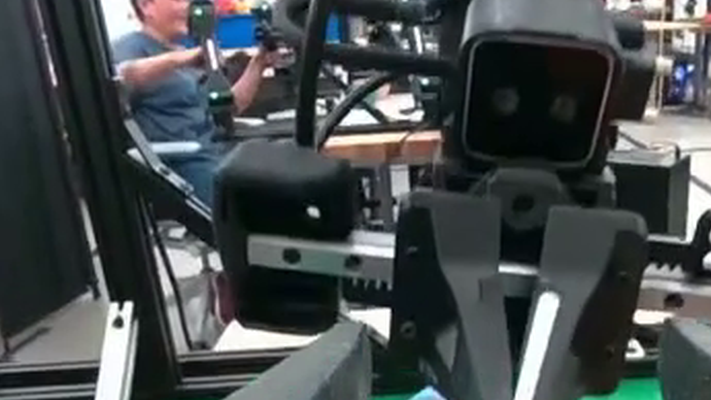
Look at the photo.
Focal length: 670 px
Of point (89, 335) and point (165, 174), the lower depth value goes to point (165, 174).
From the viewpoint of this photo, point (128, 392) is 0.592 m away.
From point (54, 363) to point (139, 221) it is 0.223 m.
